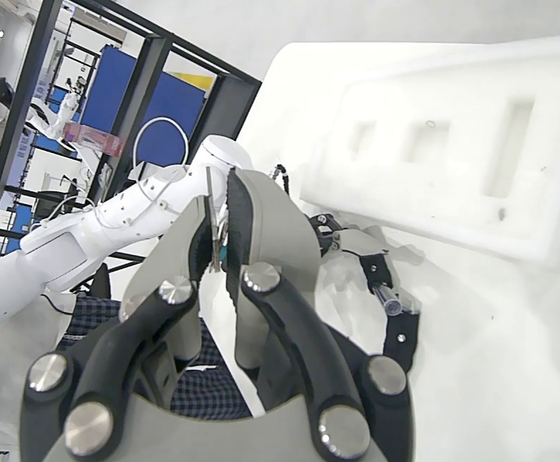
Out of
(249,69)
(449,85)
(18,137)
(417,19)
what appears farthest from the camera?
(249,69)

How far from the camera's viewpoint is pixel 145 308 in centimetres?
8.0

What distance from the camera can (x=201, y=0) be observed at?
2821mm

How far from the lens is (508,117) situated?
33.6cm

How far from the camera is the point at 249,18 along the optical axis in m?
2.105

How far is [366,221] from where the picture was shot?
0.478 metres

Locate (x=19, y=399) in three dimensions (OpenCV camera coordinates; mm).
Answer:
(-533, 353, 640)

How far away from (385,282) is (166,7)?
4.446 m

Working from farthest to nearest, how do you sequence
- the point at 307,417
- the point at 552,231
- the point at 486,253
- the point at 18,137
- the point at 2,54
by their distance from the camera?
1. the point at 2,54
2. the point at 18,137
3. the point at 486,253
4. the point at 552,231
5. the point at 307,417

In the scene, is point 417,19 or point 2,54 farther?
point 2,54

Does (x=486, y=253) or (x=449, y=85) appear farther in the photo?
(x=449, y=85)

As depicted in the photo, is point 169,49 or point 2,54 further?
point 2,54

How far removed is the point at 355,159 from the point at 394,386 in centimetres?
41.9

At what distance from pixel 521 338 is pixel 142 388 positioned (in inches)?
14.19

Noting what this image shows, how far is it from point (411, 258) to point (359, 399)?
379mm

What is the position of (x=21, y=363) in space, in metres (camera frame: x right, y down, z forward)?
(-0.547, 0.287, 0.660)

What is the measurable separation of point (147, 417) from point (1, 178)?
1123mm

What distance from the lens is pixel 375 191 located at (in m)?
0.434

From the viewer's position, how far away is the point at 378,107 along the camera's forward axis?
0.450 meters

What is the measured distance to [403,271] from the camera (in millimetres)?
426

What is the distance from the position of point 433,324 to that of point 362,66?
1.215ft

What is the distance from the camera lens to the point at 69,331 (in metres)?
0.761

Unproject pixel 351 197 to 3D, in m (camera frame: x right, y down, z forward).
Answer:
(0.092, -0.046, 0.459)
